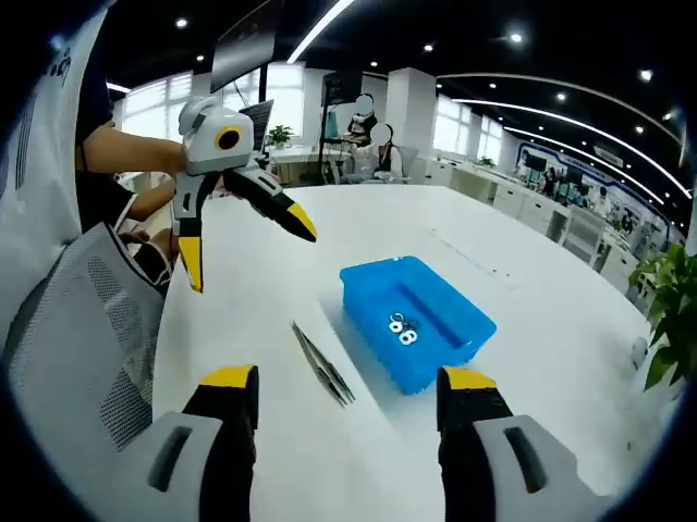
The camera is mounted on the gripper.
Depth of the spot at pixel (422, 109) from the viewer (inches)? It's about 138.3in away.
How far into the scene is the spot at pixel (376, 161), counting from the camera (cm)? The camera is 227.8cm from the spot at pixel (376, 161).
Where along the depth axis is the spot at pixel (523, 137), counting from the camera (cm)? The camera is 451.1cm from the spot at pixel (523, 137).
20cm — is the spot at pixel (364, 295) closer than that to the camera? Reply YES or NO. NO
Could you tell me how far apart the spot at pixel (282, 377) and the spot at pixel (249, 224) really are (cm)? It comes to 41.4cm.
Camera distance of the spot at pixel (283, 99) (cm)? Its depth is about 331.4cm.
